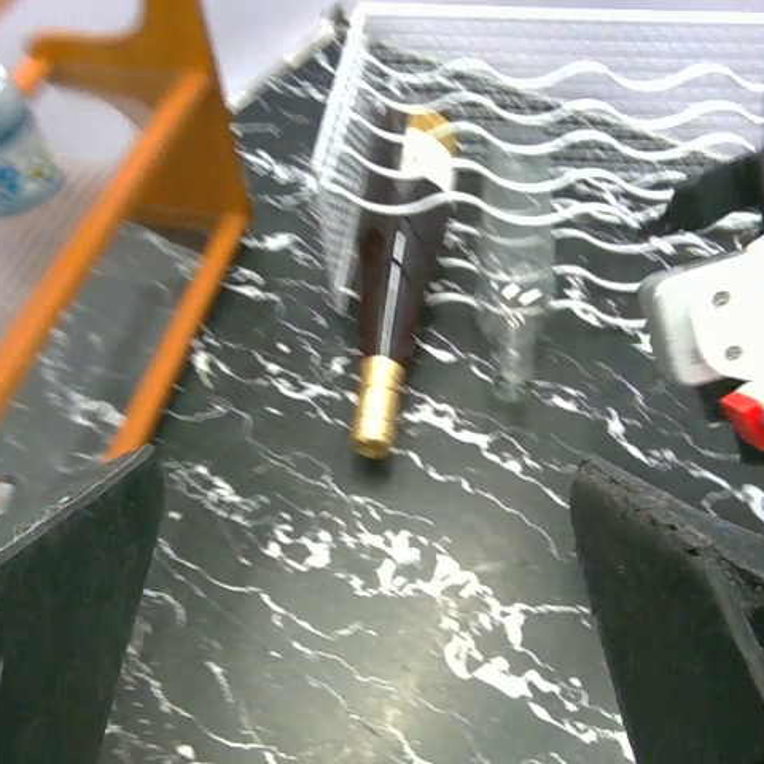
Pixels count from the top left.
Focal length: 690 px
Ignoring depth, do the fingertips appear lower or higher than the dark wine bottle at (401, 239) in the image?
Lower
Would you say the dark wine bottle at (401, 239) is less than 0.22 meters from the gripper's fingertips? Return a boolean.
False
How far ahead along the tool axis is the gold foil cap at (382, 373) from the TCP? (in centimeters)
22.3
